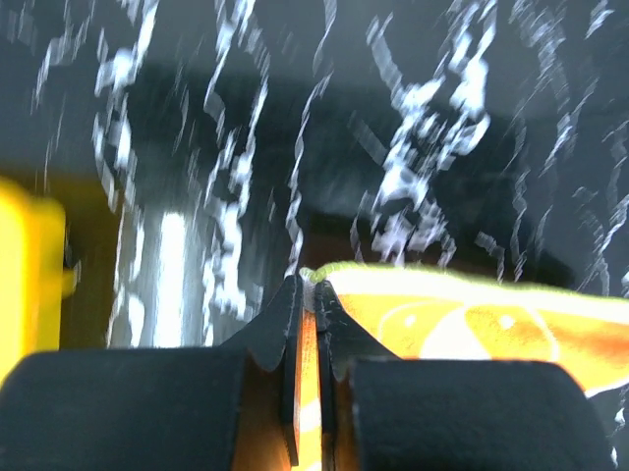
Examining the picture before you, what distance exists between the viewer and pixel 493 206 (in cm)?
23.5

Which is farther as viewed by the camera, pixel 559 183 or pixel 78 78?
pixel 559 183

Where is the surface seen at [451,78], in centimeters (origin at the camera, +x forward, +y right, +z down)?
(21.8, 7.8, -9.3)

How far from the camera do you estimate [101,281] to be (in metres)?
0.22

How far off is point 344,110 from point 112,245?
15.2cm

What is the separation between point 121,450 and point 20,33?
24.4 centimetres

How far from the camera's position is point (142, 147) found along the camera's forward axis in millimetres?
208

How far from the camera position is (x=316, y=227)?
226mm

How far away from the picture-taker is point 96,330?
22.4 cm

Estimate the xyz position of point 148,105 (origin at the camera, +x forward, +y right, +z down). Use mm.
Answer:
(205, -90, -72)

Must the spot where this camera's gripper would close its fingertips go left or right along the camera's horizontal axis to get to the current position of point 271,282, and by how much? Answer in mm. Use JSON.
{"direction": "left", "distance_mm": 24}

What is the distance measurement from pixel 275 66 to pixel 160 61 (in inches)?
2.39

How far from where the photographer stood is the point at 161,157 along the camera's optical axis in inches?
8.28

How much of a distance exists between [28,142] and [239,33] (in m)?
0.13

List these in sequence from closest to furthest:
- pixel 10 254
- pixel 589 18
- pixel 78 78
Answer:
pixel 10 254
pixel 78 78
pixel 589 18

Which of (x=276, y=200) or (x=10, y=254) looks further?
(x=276, y=200)

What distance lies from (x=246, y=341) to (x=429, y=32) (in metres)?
0.20

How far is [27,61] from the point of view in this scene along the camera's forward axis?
7.69 inches

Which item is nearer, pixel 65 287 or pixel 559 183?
pixel 65 287

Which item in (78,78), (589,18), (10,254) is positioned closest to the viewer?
(10,254)

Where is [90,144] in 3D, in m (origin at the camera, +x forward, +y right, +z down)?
(0.205, -0.122, -0.051)

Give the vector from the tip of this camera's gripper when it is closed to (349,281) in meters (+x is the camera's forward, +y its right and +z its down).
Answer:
(0.084, 0.022, 0.006)

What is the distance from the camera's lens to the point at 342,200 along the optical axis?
22.5cm

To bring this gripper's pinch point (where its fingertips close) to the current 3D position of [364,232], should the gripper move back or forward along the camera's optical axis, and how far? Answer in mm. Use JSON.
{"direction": "forward", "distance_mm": 80}

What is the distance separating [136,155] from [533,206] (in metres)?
0.24

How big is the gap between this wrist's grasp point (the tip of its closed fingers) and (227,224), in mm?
91

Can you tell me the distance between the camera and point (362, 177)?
223 millimetres
